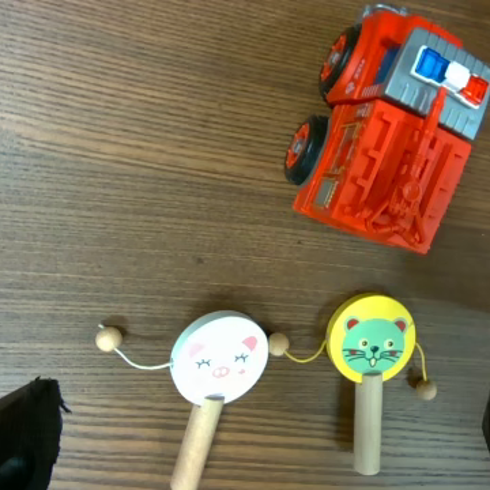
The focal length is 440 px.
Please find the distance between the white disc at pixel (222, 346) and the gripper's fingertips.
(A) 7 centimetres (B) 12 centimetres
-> (B)
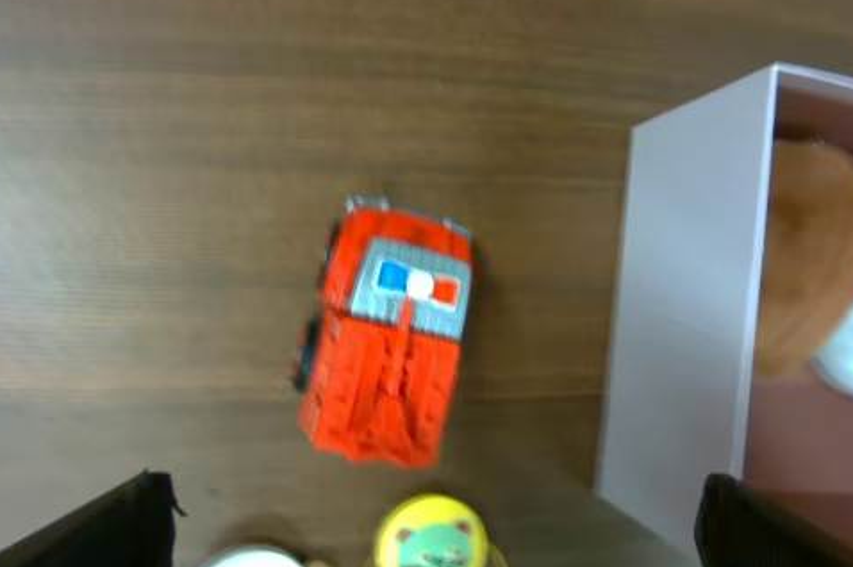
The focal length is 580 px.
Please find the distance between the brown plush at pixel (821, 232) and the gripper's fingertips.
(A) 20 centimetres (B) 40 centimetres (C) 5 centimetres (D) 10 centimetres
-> (A)
